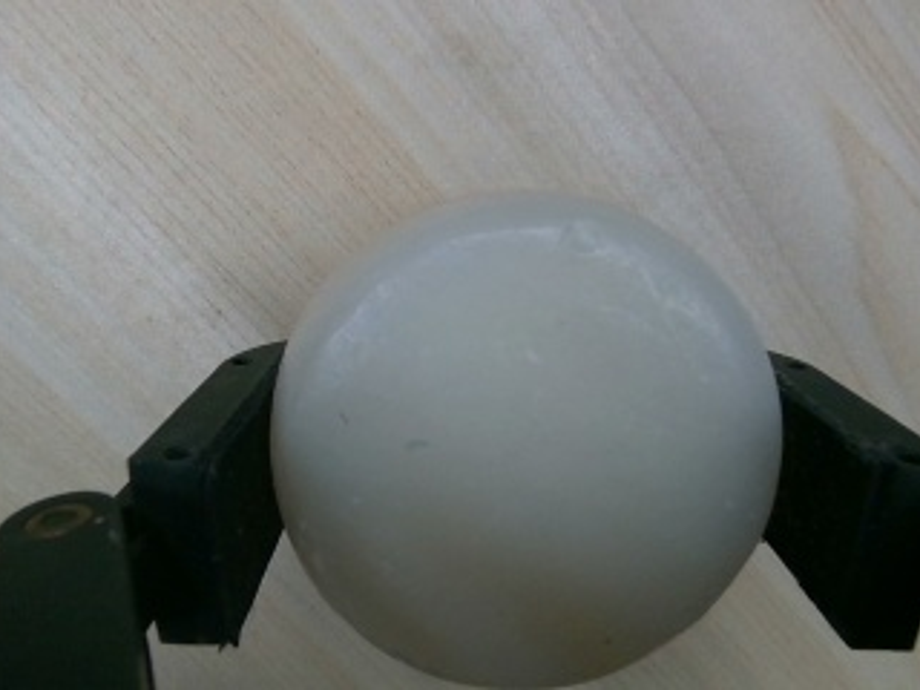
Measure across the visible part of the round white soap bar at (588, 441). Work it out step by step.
Real span ≈ 5.8 cm
Edges: (274, 441), (780, 441)
Apparent span = 780 − 274 = 506 px
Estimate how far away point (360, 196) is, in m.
0.12
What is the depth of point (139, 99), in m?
0.11
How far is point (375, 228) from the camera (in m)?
0.12
